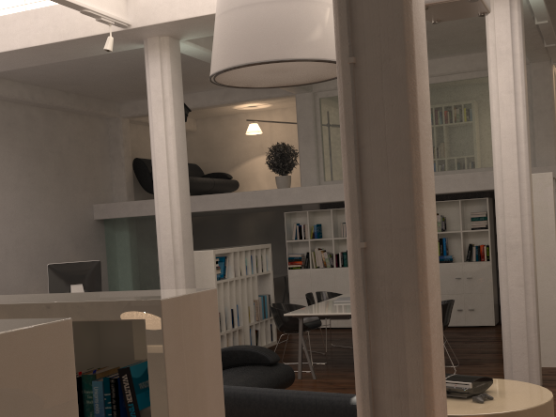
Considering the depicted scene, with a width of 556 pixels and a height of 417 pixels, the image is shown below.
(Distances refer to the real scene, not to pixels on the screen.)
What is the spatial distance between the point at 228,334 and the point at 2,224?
5637 mm

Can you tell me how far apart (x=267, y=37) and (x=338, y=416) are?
377cm

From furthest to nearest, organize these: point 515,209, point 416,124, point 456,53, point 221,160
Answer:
point 221,160, point 456,53, point 515,209, point 416,124

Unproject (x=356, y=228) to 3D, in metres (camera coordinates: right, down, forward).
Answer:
(0.41, 0.11, 4.36)

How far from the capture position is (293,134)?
2224cm

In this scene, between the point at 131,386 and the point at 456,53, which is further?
the point at 456,53

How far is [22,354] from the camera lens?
258cm

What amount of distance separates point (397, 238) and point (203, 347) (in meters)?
1.19

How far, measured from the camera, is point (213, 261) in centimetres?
1262

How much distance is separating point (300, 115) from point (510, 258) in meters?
8.54

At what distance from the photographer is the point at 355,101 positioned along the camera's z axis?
14.2 ft

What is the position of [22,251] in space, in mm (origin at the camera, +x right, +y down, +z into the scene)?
(-5105, 848, 16406)

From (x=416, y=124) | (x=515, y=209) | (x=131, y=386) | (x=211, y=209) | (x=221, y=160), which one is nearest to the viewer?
(x=131, y=386)

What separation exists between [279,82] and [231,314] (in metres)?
5.62

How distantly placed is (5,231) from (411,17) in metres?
13.2

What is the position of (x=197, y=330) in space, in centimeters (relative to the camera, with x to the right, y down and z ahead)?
(-36, 55, 372)

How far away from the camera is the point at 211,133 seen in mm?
23118

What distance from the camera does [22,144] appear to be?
16.7 meters

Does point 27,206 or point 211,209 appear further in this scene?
point 211,209

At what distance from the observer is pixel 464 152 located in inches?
666

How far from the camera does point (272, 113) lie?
22466 millimetres

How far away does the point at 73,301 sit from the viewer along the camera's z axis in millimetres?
3591

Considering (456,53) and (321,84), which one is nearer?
(456,53)
